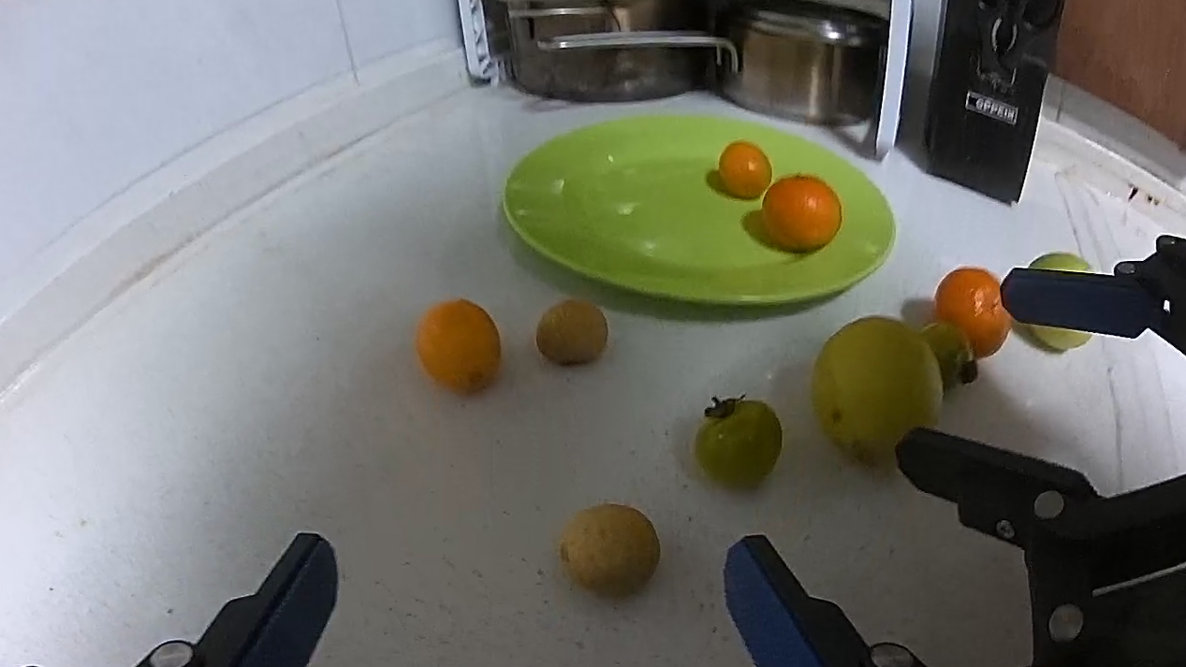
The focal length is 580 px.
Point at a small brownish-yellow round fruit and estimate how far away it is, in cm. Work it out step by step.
Location: (610, 547)
Edges: (559, 551), (659, 551)
Size in the image = 659 - 559 = 100 px
Actual size ≈ 2.8 cm
Distance = focal length * actual size / size in the image = 580 * 2.8 / 100 = 16.2 cm
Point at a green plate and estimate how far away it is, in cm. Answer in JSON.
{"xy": [616, 201], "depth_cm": 31.6}
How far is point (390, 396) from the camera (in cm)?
23.2
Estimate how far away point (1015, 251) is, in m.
0.27
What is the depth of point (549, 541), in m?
0.18
